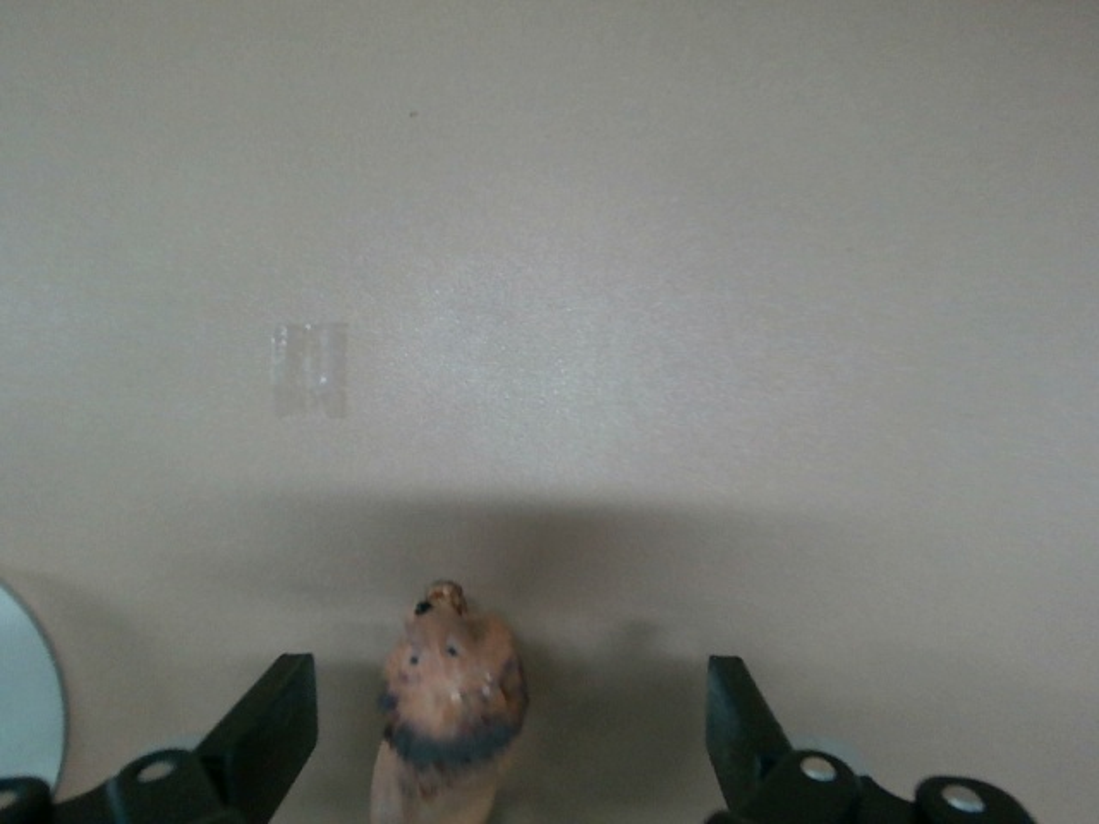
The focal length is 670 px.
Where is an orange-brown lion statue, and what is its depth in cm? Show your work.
Pixel: (449, 702)
Opposite edges: (382, 698), (523, 714)
Size in pixels = sqrt((523 - 382)^2 + (714 - 698)^2) = 142 px
True size ≈ 3.0 cm
Distance = focal length * true size / size in pixels = 670 * 3.0 / 142 = 14.2 cm
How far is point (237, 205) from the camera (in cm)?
20.5
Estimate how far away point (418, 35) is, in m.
0.207
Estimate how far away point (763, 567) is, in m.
0.203
